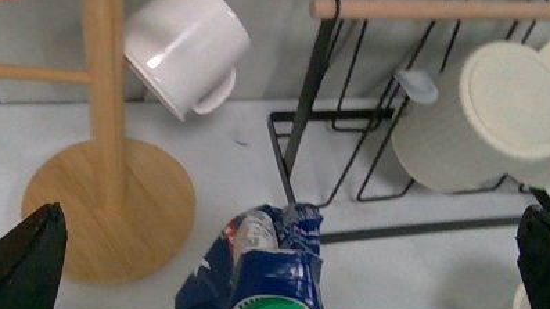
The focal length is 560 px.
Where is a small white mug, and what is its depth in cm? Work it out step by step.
Location: (500, 115)
Edge pixels: (462, 62), (510, 171)
Size in pixels = √((510 - 462)² + (171 - 62)²) = 119 px
Actual size ≈ 7.0 cm
Depth = focal length · actual size / size in pixels = 560 · 7.0 / 119 = 32.9 cm
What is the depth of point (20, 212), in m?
0.40
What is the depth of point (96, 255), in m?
0.38
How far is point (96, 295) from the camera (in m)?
0.37
